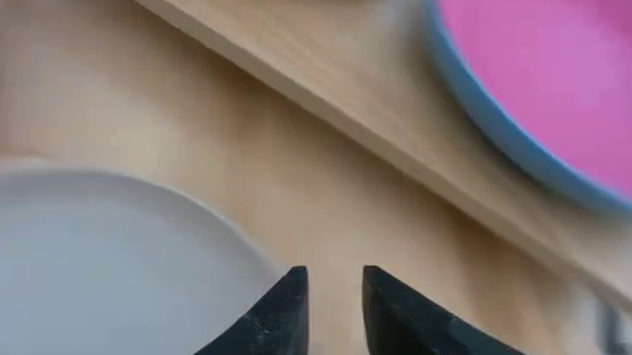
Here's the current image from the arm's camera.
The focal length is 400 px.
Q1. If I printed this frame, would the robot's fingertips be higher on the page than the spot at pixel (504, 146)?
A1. No

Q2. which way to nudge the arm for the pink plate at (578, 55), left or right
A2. Right

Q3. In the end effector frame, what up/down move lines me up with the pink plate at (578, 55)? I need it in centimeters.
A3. 6.0 cm up

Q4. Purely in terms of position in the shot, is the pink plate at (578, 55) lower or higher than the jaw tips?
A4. Higher

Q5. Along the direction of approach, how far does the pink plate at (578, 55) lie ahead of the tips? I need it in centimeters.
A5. 13.9 cm

